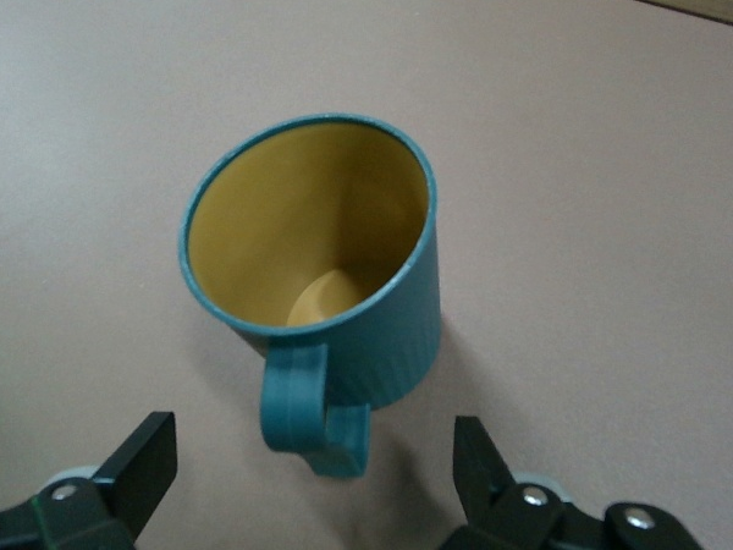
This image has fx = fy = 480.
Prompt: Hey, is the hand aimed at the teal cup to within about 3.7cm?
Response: no

